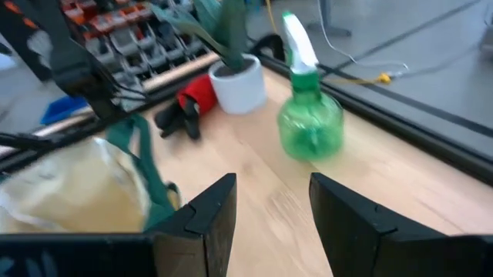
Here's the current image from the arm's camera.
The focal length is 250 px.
the bag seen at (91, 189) ahead of fingertips along the tool axis (inches) = 4
sideways offset of the bag from fingertips (inches; positive means right) = -6
tool-frame up/down offset to the bag (inches; positive means down) = 3
